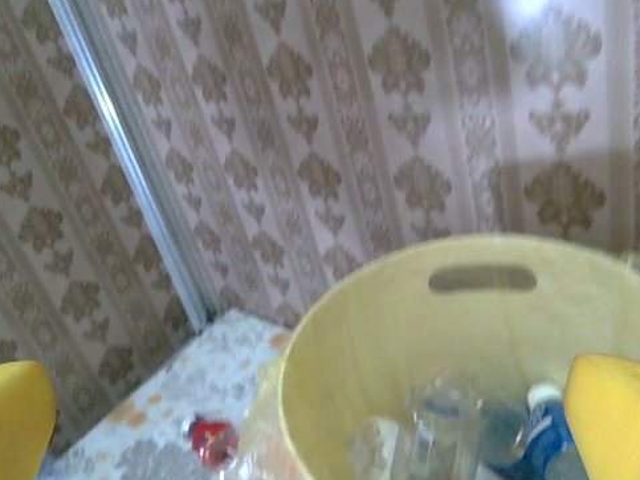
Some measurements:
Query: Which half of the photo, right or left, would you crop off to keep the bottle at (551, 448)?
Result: left
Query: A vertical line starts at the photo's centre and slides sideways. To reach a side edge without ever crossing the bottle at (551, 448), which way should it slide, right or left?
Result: left
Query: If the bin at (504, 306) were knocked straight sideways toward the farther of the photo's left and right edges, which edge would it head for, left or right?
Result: left
